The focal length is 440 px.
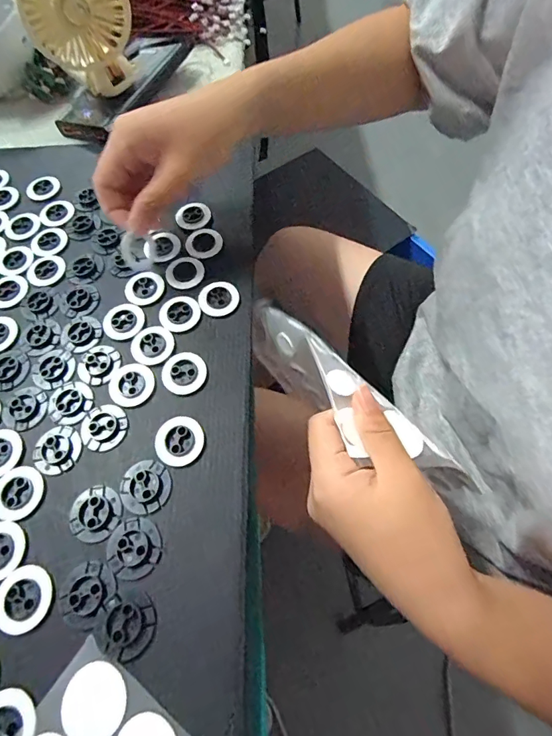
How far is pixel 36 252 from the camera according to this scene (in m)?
0.32

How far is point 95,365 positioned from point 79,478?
2.78 inches

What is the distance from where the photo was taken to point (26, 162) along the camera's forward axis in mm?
368

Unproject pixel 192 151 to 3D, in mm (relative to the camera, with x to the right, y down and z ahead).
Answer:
(-53, -136, 253)

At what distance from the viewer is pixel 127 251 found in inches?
12.51

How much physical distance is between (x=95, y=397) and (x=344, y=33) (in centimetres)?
32.6

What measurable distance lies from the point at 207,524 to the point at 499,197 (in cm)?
25.2

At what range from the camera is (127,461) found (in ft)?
0.85

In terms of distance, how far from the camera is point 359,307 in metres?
0.60

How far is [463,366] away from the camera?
0.30 metres

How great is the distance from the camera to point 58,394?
0.28 m

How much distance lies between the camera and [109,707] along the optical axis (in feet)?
0.70

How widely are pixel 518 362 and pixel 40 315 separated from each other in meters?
0.31

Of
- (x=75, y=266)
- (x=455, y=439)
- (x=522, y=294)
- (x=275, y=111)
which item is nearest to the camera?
(x=522, y=294)

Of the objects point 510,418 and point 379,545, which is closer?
point 379,545

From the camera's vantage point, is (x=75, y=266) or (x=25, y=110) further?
(x=25, y=110)

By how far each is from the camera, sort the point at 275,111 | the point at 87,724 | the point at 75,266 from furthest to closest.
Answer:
the point at 75,266 → the point at 275,111 → the point at 87,724

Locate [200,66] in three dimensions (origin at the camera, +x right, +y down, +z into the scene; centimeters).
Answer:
(-8.5, -34.0, 44.1)

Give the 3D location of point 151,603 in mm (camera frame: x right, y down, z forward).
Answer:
(-63, 114, 231)

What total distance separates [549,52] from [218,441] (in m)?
0.30

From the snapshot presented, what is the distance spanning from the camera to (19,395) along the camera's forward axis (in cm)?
27.4

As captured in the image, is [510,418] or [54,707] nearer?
[54,707]

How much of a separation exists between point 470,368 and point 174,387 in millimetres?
193
